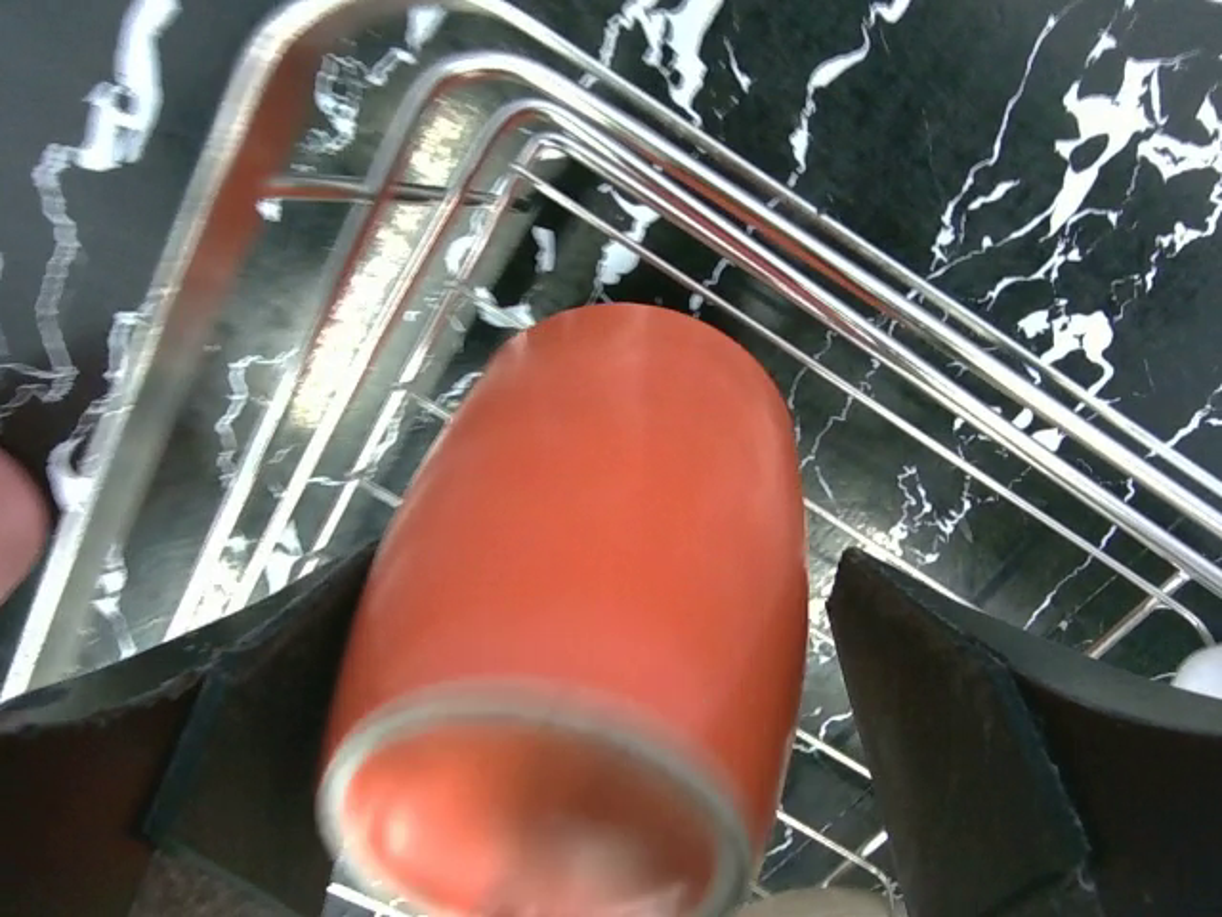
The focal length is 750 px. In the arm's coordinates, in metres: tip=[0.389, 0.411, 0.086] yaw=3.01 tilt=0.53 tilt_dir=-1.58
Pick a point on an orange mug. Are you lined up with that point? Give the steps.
Orange mug: pixel (569, 682)
Going straight down, the gripper lands at: (609, 564)
Error right in the image ≈ 0.002 m
Error up in the image ≈ 0.018 m (measured parallel to the ground, though from here the point appears below the landing spot)
Image right, in the arm's axes = (cos(yaw), sin(yaw)) = (cos(3.01), sin(3.01)) = (-0.991, 0.131)
Image up, in the arm's axes = (-sin(yaw), cos(yaw)) = (-0.131, -0.991)
Move = error right × image right + error up × image up = 0.002 × (-0.991, 0.131) + 0.018 × (-0.131, -0.991) = (-0.004, -0.018) m
Target = tip + move = (0.389, 0.411) + (-0.004, -0.018) = (0.385, 0.393) m
Distance to move = √((-0.004)² + (-0.018)²) = 0.018 m
Lined up (within 0.02 m)? 0.018 < 0.02, so yes
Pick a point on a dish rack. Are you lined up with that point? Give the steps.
Dish rack: pixel (562, 109)
Going straight down, the gripper lands at: (609, 564)
Error right in the image ≈ -0.016 m
Error up in the image ≈ 0.090 m
Image right, in the arm's axes = (cos(yaw), sin(yaw)) = (cos(3.01), sin(3.01)) = (-0.991, 0.131)
Image up, in the arm's axes = (-sin(yaw), cos(yaw)) = (-0.131, -0.991)
Move = error right × image right + error up × image up = -0.016 × (-0.991, 0.131) + 0.090 × (-0.131, -0.991) = (0.004, -0.091) m
Target = tip + move = (0.389, 0.411) + (0.004, -0.091) = (0.393, 0.320) m
Distance to move = √(0.004² + (-0.091)²) = 0.091 m
Lined up (within 0.02 m)? 0.091 ≥ 0.02, so no
